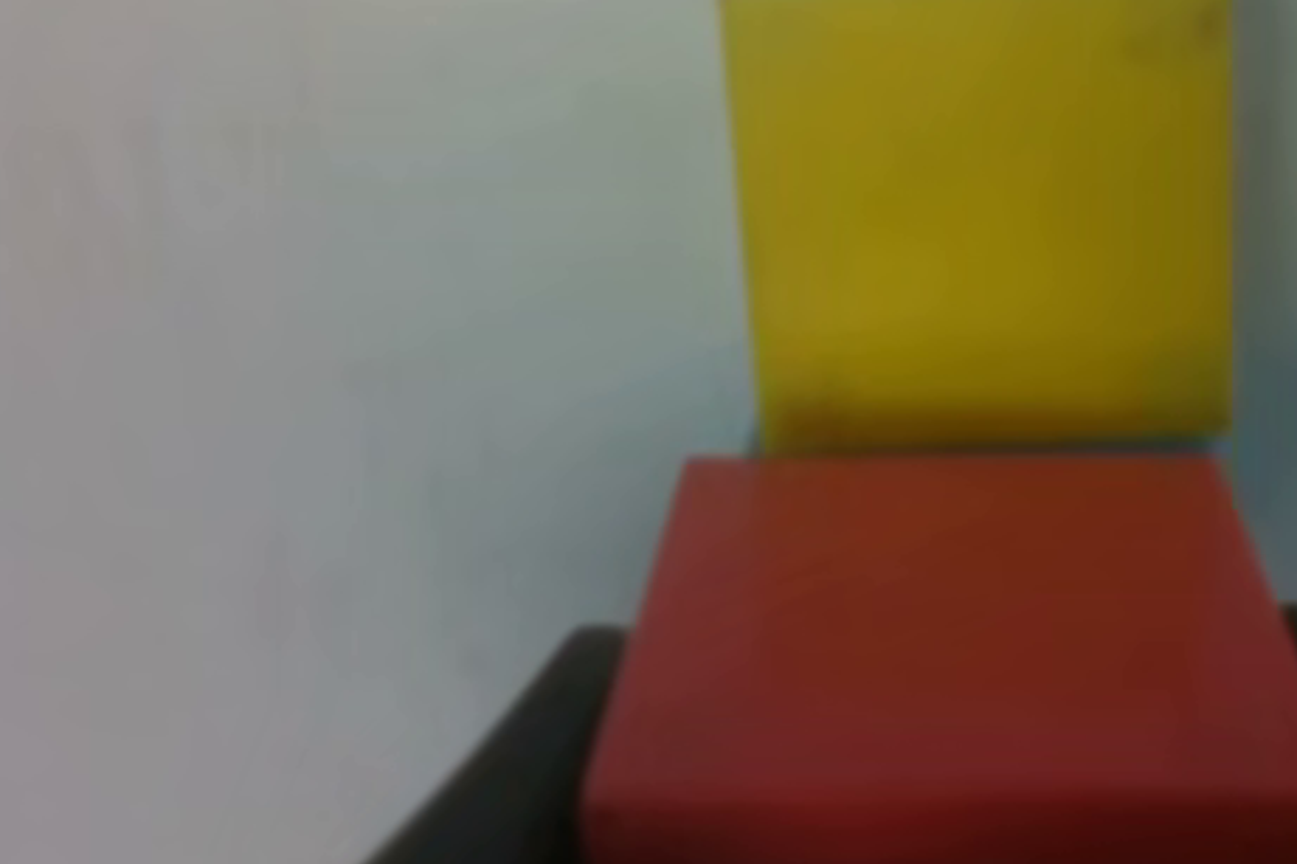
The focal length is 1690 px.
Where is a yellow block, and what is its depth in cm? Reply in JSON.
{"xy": [980, 102], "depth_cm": 13.9}
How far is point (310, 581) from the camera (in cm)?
19.5
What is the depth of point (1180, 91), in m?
0.138
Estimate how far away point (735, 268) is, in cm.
18.3
